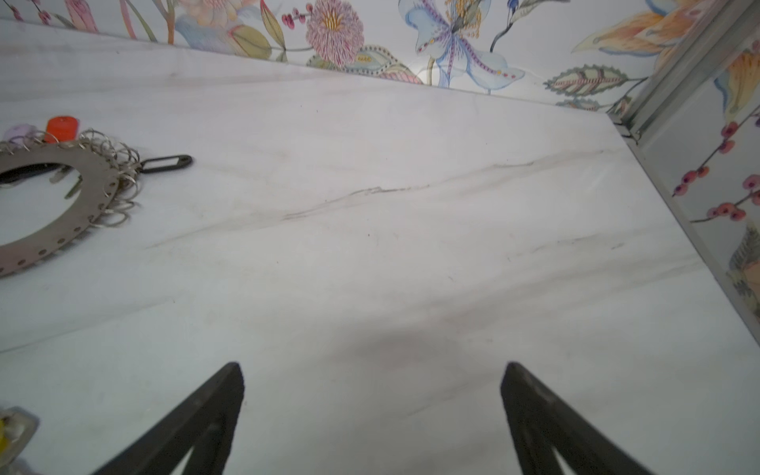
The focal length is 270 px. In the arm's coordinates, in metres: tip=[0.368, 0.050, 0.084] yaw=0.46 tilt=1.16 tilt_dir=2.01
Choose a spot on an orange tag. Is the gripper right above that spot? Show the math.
Orange tag: at (61, 126)
Spot straight below the gripper: (359, 408)
Gap right in the picture ~ -0.319 m
Gap up in the picture ~ 0.234 m
Picture right, in the arm's axes = (cos(yaw), sin(yaw)) = (cos(0.46), sin(0.46)) = (0.896, 0.444)
Picture up, in the arm's axes = (-sin(yaw), cos(yaw)) = (-0.444, 0.896)
Move = gap right * picture right + gap up * picture up = -0.319 * (0.896, 0.444) + 0.234 * (-0.444, 0.896) = (-0.390, 0.068) m
Target = tip + move = (0.368, 0.050) + (-0.390, 0.068) = (-0.022, 0.118) m
Length of the move = sqrt((-0.390)**2 + 0.068**2) = 0.396 m
Lined up (within 0.02 m)? 0.396 >= 0.02, so no
